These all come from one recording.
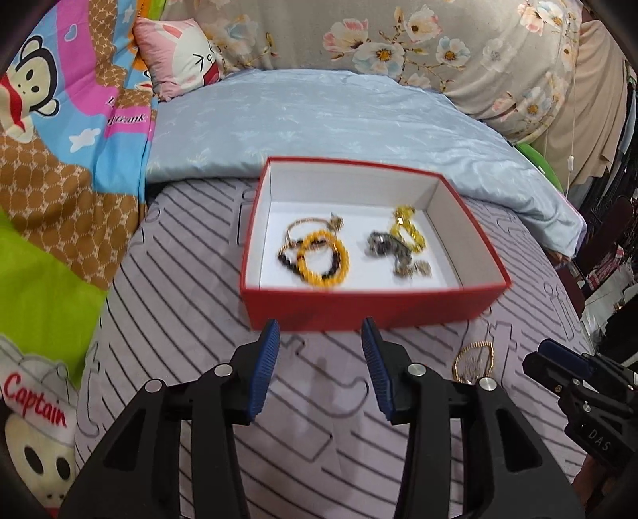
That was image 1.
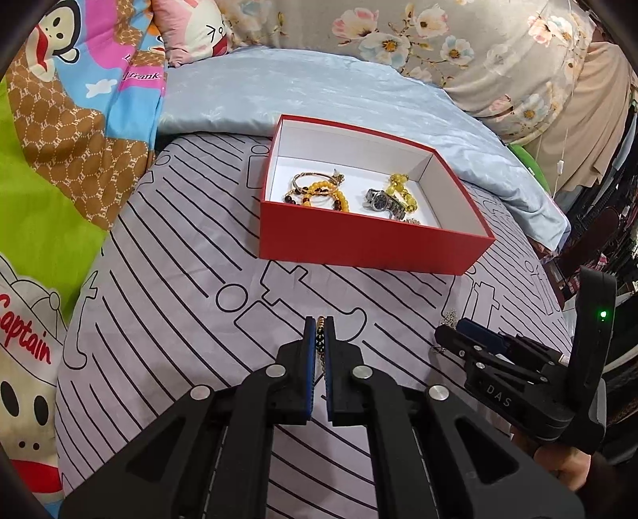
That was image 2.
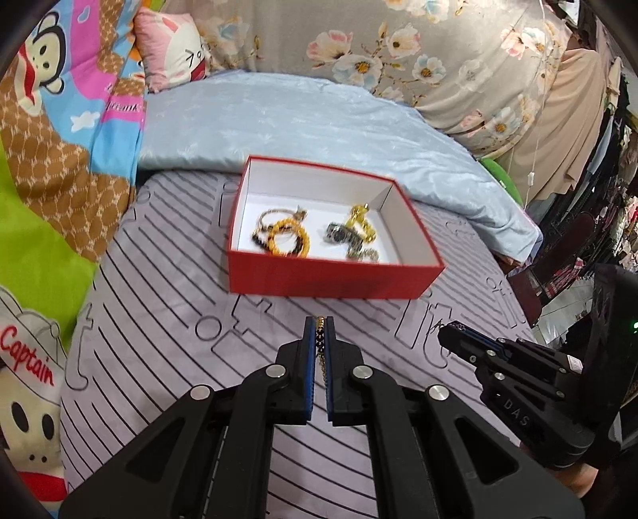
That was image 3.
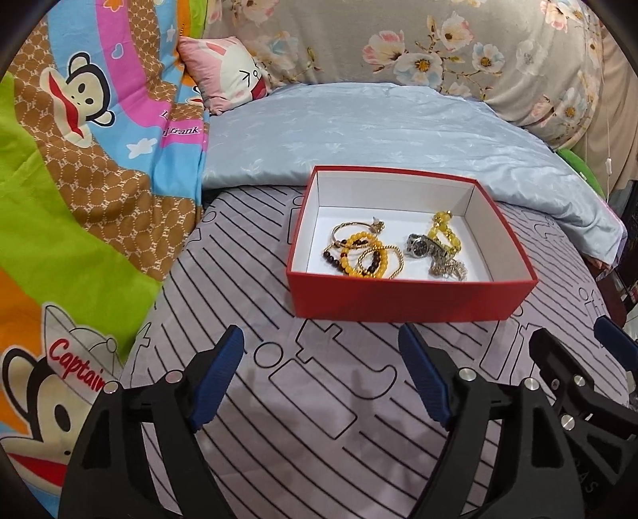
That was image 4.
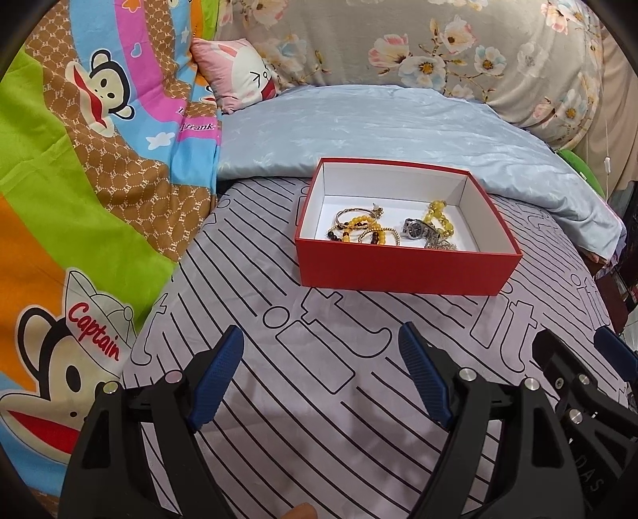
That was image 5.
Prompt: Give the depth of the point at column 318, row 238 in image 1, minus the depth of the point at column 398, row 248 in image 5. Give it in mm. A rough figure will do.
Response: 65 millimetres.

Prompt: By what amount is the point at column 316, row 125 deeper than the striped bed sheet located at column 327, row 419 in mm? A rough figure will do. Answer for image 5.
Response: 363 millimetres.

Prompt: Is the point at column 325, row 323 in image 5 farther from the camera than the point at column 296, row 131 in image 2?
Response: No.

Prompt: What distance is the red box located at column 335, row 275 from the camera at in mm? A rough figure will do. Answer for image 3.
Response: 230 millimetres.

